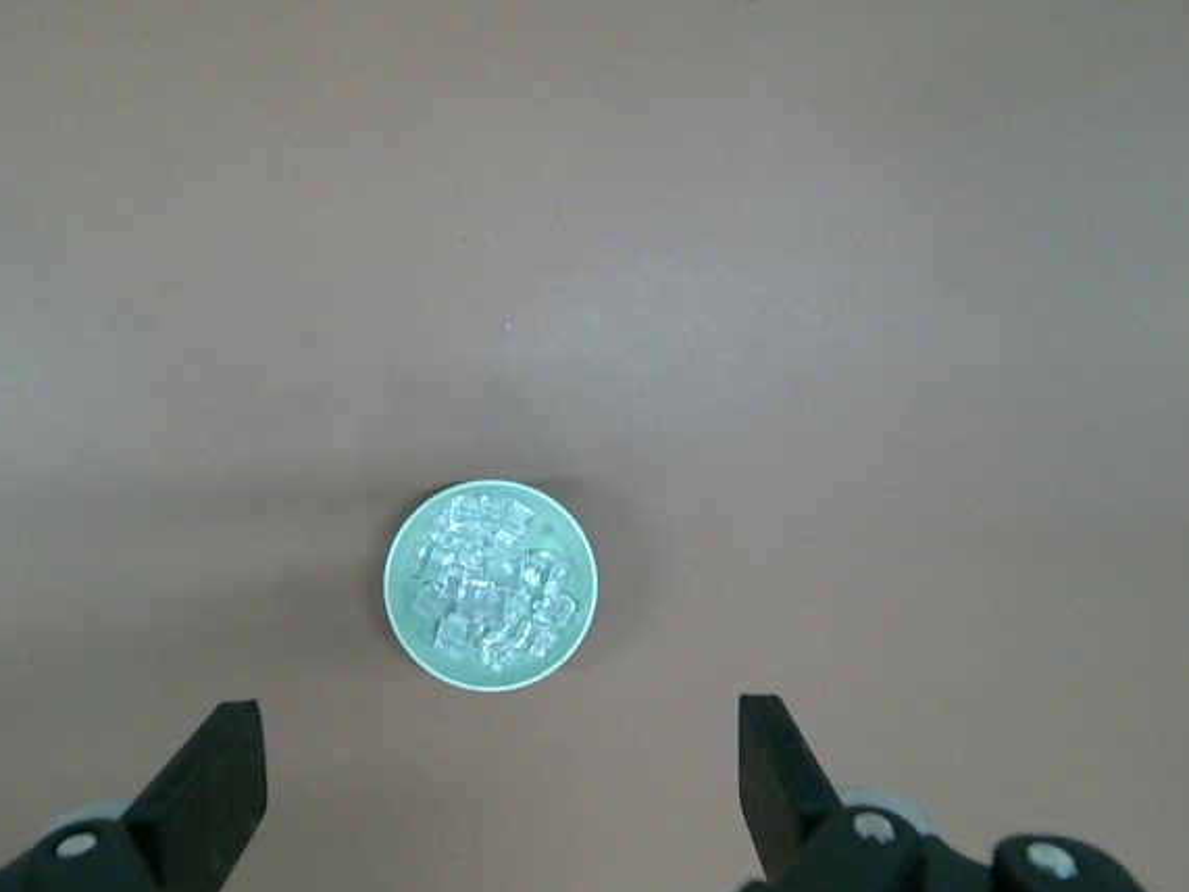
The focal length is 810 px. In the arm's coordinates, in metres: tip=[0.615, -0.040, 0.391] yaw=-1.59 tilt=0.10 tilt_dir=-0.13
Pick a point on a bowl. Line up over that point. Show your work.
Bowl: pixel (557, 530)
Where the gripper would land: (527, 502)
Gap right in the image: about 0.019 m
Gap up in the image: about -0.022 m
Image right, in the arm's axes = (cos(yaw), sin(yaw)) = (cos(-1.59), sin(-1.59)) = (-0.019, -1.000)
Image up, in the arm's axes = (-sin(yaw), cos(yaw)) = (1.000, -0.019)
Move = gap right * image right + gap up * image up = 0.019 * (-0.019, -1.000) + (-0.022) * (1.000, -0.019) = (-0.022, -0.019) m
Goal = tip + move = (0.615, -0.040) + (-0.022, -0.019) = (0.593, -0.059) m
Distance to move = sqrt((-0.022)^2 + (-0.019)^2) = 0.029 m
Lined up already (within 0.02 m)? 0.029 >= 0.02, so no
